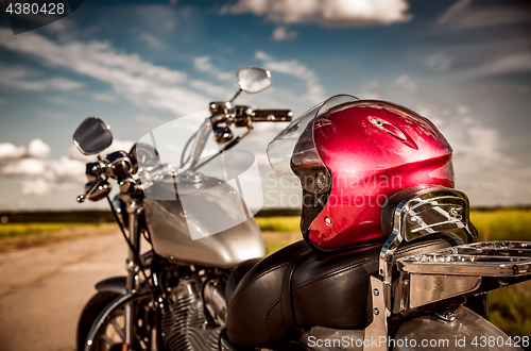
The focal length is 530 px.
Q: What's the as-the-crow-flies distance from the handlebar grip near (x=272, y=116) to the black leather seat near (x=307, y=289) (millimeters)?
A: 685 millimeters
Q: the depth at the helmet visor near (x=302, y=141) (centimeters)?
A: 98.1 centimeters
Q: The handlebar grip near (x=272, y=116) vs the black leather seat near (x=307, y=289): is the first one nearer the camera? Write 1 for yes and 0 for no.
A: 0
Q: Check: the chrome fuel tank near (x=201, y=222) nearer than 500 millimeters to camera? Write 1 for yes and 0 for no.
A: 0
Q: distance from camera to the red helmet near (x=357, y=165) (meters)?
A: 0.907 meters
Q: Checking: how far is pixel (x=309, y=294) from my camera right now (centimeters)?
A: 88.8 centimeters
